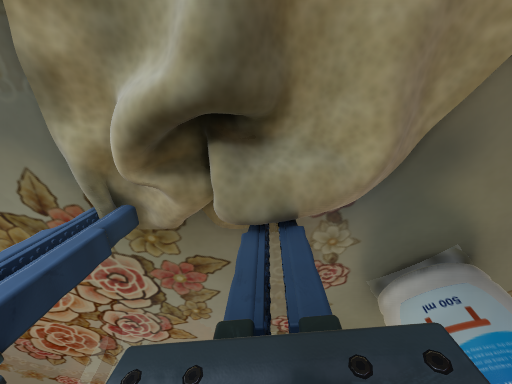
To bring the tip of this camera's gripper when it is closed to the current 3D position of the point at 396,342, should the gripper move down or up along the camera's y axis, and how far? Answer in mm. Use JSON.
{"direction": "down", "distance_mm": 16}

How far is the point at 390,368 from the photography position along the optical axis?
0.04m

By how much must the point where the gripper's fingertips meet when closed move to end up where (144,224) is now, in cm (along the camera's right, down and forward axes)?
(-10.0, 0.8, 0.6)

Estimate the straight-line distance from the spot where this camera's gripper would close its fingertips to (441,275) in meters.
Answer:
0.15

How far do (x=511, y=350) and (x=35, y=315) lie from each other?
25.8 centimetres

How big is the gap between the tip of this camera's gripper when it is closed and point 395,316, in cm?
14.4

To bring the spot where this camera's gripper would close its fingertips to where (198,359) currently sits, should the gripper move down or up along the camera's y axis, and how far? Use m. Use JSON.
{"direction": "down", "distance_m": 0.023}

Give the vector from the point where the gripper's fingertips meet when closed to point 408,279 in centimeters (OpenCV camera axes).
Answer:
(12.4, 6.1, 3.0)

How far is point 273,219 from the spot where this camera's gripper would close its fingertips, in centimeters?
4.9

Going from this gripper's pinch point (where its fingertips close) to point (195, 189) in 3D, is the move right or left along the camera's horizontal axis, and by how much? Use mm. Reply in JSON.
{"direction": "left", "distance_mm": 50}

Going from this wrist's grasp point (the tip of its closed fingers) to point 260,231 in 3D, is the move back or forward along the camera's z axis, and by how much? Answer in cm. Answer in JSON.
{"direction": "back", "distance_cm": 3.8}

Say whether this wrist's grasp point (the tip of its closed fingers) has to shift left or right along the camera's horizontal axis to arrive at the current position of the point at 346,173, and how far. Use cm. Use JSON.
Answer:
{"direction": "right", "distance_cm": 3.6}

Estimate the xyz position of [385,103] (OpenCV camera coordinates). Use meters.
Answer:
(0.063, -0.043, 0.107)

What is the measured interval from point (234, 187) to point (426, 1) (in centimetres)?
11.7

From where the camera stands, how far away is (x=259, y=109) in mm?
113

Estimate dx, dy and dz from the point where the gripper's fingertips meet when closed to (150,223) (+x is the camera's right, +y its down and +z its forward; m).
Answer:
(-0.095, 0.007, 0.004)

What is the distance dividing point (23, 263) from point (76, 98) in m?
0.09

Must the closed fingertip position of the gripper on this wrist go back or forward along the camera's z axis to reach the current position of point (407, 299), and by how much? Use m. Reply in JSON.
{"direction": "forward", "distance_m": 0.021}

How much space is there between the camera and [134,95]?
0.335 feet

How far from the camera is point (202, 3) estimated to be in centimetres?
8.4
